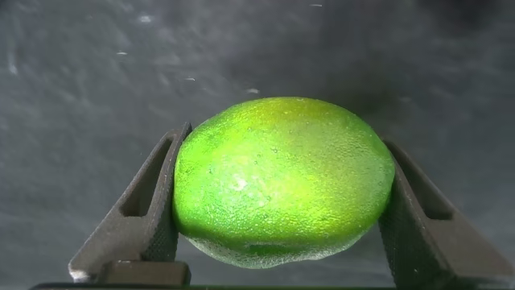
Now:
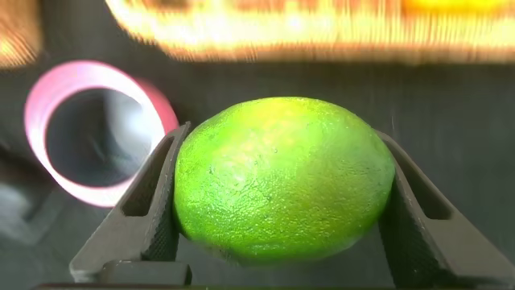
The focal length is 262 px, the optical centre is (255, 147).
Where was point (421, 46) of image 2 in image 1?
out of view
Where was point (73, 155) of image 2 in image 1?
out of view
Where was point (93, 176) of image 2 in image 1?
out of view
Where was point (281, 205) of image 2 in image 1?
moved
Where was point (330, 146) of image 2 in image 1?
moved
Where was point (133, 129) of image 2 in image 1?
out of view
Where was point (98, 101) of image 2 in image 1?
out of view
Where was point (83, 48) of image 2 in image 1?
out of view
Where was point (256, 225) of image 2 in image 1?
moved
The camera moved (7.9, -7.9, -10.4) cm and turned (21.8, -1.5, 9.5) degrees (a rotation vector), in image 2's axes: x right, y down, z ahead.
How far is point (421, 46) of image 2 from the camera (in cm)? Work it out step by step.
In image 1: out of view, so can't triangulate
Depth ≈ 18.1 cm
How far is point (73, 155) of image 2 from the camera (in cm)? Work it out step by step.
In image 1: out of view, so can't triangulate
Depth ≈ 19.5 cm
